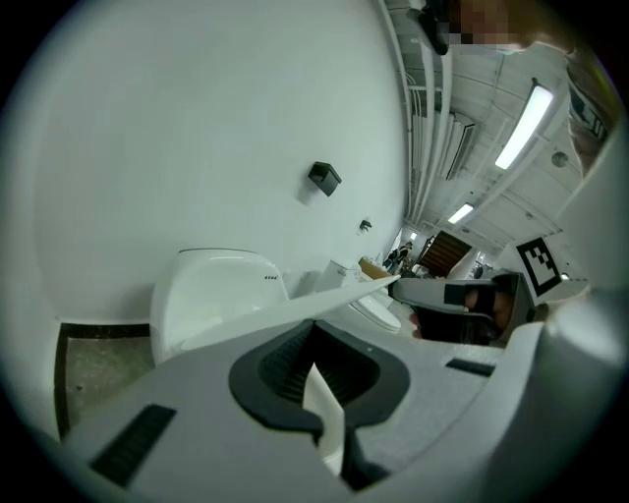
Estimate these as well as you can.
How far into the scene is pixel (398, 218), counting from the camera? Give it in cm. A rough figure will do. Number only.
362
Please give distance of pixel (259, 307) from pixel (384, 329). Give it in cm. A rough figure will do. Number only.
86
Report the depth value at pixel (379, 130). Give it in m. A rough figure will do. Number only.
1.05
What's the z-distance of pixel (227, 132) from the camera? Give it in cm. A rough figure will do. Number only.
39
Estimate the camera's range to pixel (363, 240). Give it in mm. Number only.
2050
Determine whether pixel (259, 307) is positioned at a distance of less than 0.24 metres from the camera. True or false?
false
